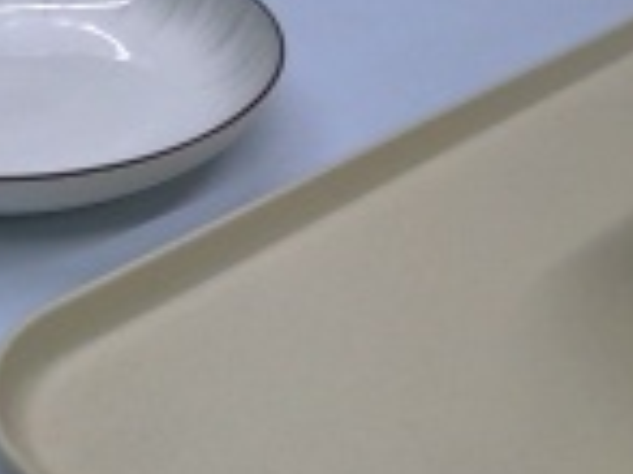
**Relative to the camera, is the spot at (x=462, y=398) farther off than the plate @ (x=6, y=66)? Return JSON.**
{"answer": false}

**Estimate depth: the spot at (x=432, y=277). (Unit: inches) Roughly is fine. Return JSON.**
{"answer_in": 11}

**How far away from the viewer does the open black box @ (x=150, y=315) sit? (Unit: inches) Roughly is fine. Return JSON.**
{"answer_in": null}

